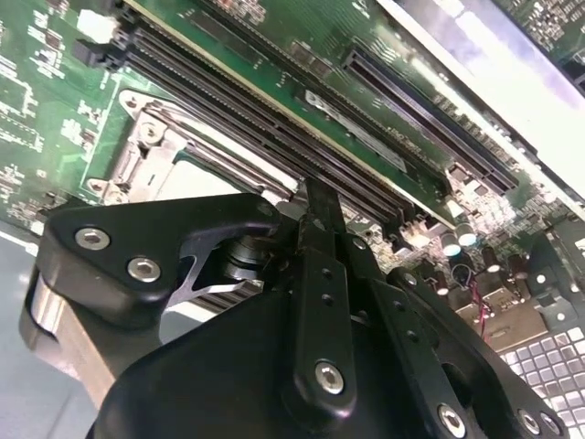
**Question:** For this image, determine the depth of the spot at x=328, y=361. In cm, please. Answer in JSON.
**Answer:** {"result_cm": 6.6}

**Question:** What's the depth to the spot at x=62, y=273 (cm)? Answer in JSON.
**Answer:** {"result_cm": 6.7}

**Question:** dist the spot at x=251, y=260 to the spot at x=535, y=187 (cm)? Answer in JSON.
**Answer:** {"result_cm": 13.5}

**Question:** Depth of the spot at x=568, y=240 from the viewer (cm)? Answer in JSON.
**Answer:** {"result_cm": 16.7}

**Question:** What distance is the spot at x=535, y=187 from the camera at (cm)? Answer in JSON.
**Answer:** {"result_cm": 16.2}

**Question:** What's the distance from my viewpoint to the spot at x=481, y=299 (cm)? Answer in JSON.
**Answer:** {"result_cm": 18.2}

